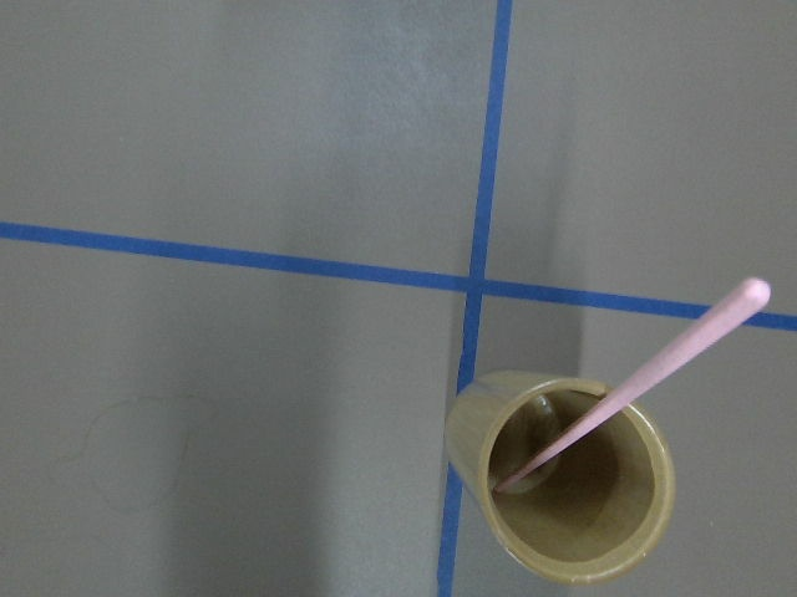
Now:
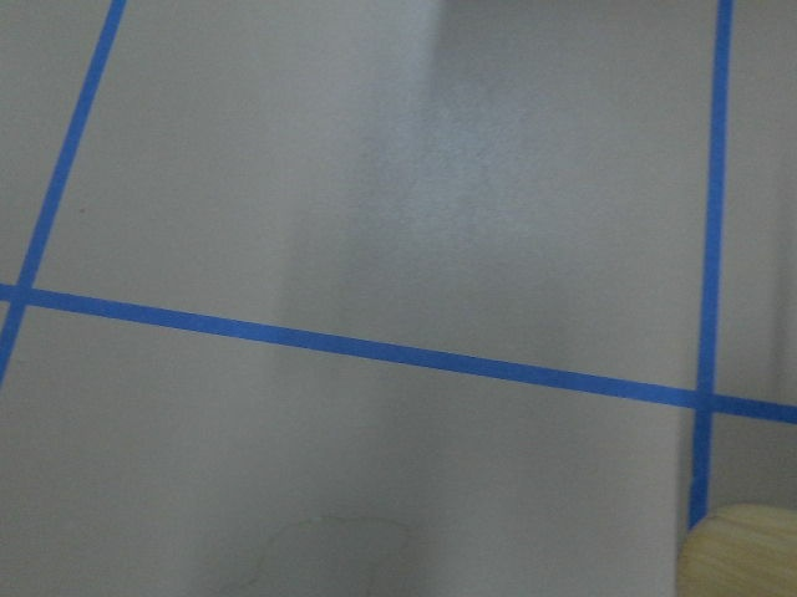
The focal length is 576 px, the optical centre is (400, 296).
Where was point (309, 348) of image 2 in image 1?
[122, 252]
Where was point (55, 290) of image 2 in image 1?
out of view
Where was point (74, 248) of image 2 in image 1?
out of view
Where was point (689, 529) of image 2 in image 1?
[457, 392]
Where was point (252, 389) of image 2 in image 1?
[71, 291]
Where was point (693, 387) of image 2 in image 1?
[466, 274]
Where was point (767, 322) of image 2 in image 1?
[534, 215]
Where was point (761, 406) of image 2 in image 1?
[524, 287]
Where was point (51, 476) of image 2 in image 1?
out of view
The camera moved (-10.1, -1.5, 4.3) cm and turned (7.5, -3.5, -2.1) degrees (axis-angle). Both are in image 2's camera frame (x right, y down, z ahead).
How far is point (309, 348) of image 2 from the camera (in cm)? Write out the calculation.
In image 1: (122, 252)
Lens distortion: small
Without the rotation = (122, 252) rotated by (-7.5, 3.5, 2.1) degrees = (165, 318)
Disparity in x = 165 - 309 = -144 px
Pixels from centre = 165 - 400 = -235 px
Depth = (focal length * move right - pixels from centre * move ahead) / disparity = (576 * (-10.1) - (-235) * 4.3) / (-144) = (-5817.6 - (-1010.5)) / (-144) = -4807.1 / (-144) = 33.4 cm
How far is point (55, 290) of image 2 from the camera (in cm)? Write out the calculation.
In image 1: out of view, so can't triangulate
Depth ~ 34.1 cm
